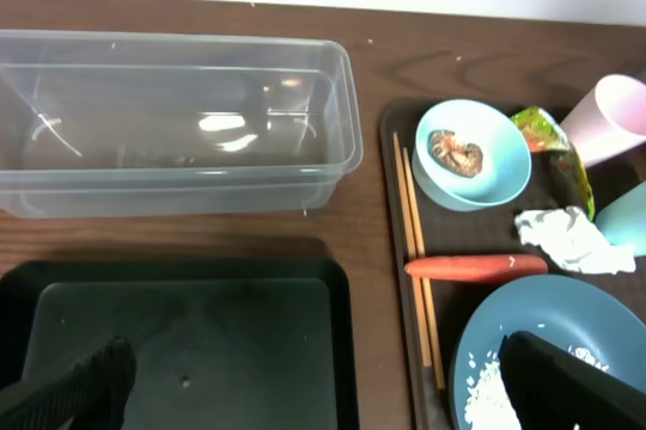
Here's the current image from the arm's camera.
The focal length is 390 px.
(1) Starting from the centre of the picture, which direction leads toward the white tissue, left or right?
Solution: right
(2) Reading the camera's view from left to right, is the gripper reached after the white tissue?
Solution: no
